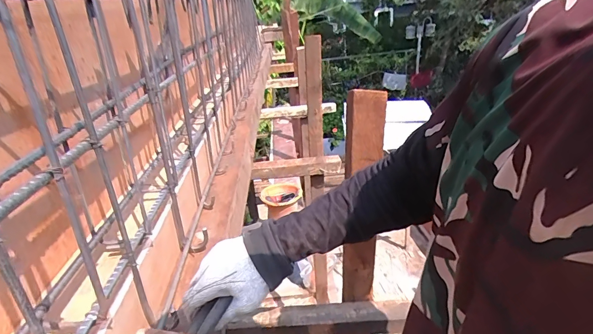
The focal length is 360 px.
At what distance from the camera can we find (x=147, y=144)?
85.2cm

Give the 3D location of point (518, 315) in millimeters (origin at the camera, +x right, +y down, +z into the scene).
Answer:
(107, 72, 173)

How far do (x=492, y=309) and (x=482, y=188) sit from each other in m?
0.080

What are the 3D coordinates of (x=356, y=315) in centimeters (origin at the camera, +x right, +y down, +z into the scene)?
(11.3, 27.7, 66.8)

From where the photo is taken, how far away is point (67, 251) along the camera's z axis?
525mm

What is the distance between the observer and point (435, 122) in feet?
1.254

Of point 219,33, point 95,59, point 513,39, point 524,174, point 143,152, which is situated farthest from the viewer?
point 219,33

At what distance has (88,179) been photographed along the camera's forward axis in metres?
0.584

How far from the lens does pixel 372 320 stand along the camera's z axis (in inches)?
25.96

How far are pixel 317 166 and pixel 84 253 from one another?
0.964 metres

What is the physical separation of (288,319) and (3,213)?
51.5 centimetres

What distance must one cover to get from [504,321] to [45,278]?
538 millimetres

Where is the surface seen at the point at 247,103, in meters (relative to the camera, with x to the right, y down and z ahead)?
(-0.210, -0.275, 1.546)

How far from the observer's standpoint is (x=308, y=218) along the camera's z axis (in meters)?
0.468

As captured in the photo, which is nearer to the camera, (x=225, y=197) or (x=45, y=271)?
(x=45, y=271)

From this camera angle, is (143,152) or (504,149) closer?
(504,149)

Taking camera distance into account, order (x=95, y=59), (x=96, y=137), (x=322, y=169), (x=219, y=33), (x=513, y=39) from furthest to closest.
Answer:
(x=219, y=33)
(x=322, y=169)
(x=95, y=59)
(x=96, y=137)
(x=513, y=39)

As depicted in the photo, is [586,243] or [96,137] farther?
[96,137]

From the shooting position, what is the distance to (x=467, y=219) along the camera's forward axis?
0.251 m

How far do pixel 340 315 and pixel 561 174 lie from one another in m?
0.577

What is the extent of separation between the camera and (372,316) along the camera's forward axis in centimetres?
66.1

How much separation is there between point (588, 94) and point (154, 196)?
2.151ft

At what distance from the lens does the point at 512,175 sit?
20.4 cm
